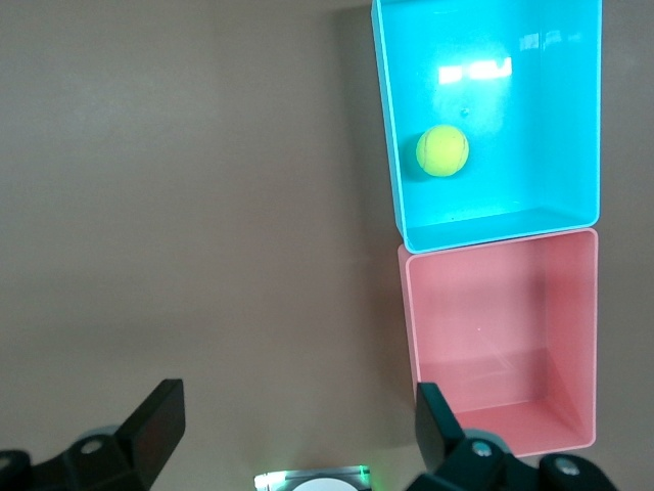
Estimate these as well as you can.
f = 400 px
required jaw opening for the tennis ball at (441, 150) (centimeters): 6
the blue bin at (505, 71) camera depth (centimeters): 53
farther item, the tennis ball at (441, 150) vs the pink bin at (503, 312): pink bin
